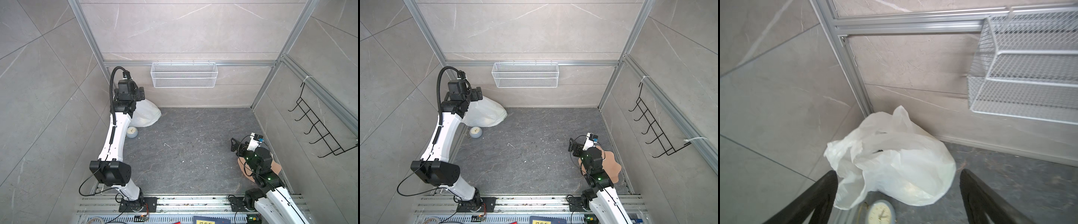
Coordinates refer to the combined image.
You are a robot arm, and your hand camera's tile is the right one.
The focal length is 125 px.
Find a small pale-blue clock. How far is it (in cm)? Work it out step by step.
Pixel: (880, 213)
Opposite edges: (867, 211), (894, 211)
Size in the image = 894 − 867 = 27 px
Actual size ≈ 7.8 cm
Depth = focal length × actual size ÷ size in the image = 125 × 7.8 ÷ 27 = 36.1 cm
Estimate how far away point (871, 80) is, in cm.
44.6
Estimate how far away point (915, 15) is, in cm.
27.0
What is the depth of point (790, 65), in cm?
26.0
